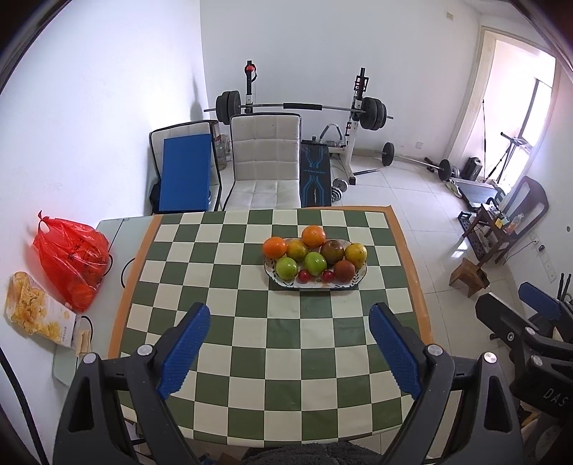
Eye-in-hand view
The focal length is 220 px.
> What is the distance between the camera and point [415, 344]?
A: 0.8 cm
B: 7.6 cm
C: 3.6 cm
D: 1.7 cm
B
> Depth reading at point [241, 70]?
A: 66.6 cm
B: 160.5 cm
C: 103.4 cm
B
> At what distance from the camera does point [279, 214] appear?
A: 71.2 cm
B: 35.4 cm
A
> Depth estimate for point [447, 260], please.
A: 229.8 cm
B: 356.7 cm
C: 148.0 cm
C
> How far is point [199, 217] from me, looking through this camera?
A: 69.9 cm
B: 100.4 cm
A
